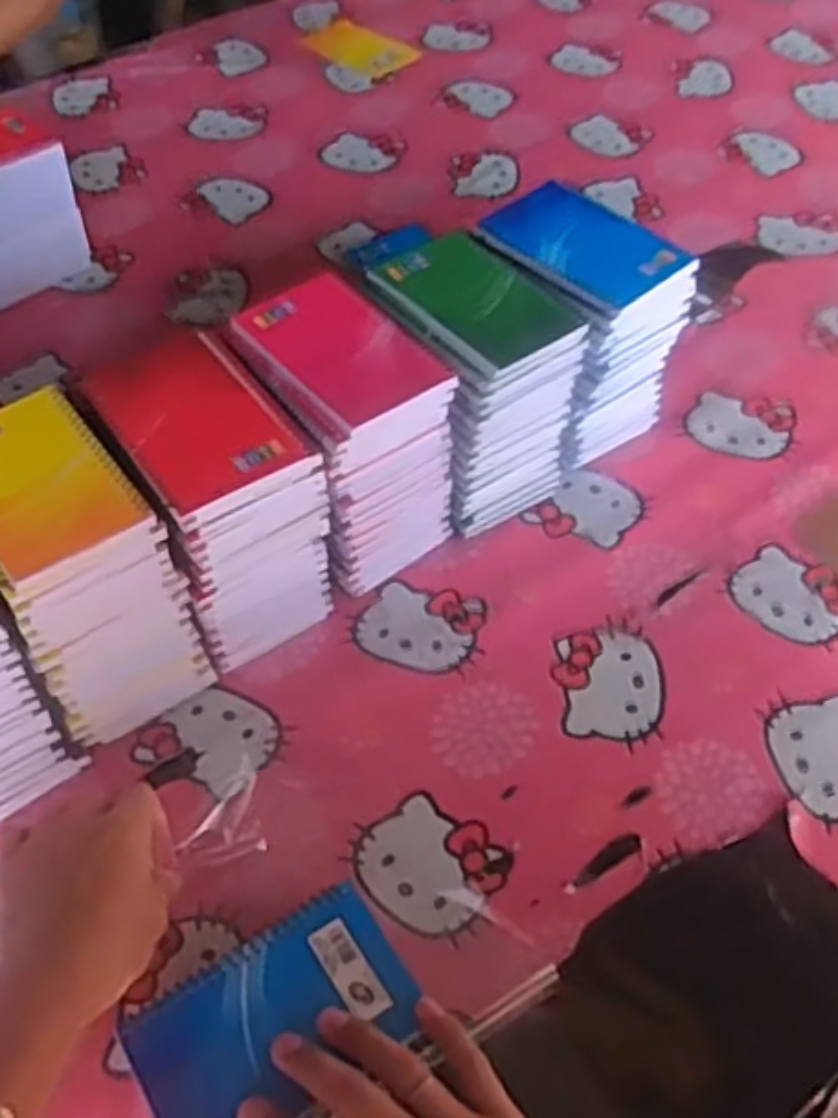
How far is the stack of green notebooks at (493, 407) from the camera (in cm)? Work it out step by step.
Endpoints: (448, 233), (547, 498)
Physical size ~ 19.8 cm
Size in the image = sqrt((547 - 448)**2 + (498 - 233)**2) = 283 px
Focal length ~ 1050 px
Distance = focal length * physical size / size in the image = 1050 * 19.8 / 283 = 73.5 cm
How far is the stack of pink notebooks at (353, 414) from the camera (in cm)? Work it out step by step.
Endpoints: (304, 280), (427, 554)
Physical size ~ 20.1 cm
Size in the image = sqrt((427 - 304)**2 + (554 - 280)**2) = 300 px
Distance = focal length * physical size / size in the image = 1050 * 20.1 / 300 = 70.3 cm
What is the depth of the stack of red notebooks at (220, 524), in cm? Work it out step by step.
Endpoints: (156, 345), (304, 631)
Physical size ~ 20.4 cm
Size in the image = sqrt((304 - 156)**2 + (631 - 345)**2) = 322 px
Distance = focal length * physical size / size in the image = 1050 * 20.4 / 322 = 66.5 cm
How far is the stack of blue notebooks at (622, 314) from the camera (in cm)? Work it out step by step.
Endpoints: (549, 181), (643, 435)
Physical size ~ 19.9 cm
Size in the image = sqrt((643 - 549)**2 + (435 - 181)**2) = 271 px
Distance = focal length * physical size / size in the image = 1050 * 19.9 / 271 = 77.1 cm
